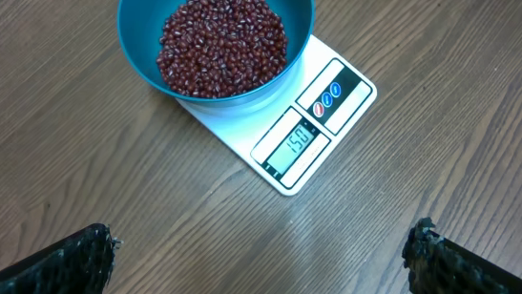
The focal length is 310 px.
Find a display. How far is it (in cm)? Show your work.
Pixel: (299, 139)
Edges: (274, 168), (307, 129)
Size in pixels = √((307 - 274)² + (168 - 129)²) = 51 px
True size ≈ 5.2 cm
Distance = focal length × true size / size in pixels = 310 × 5.2 / 51 = 31.6 cm
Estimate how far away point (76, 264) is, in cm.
7.8
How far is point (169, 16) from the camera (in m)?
0.318
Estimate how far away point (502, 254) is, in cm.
29.9
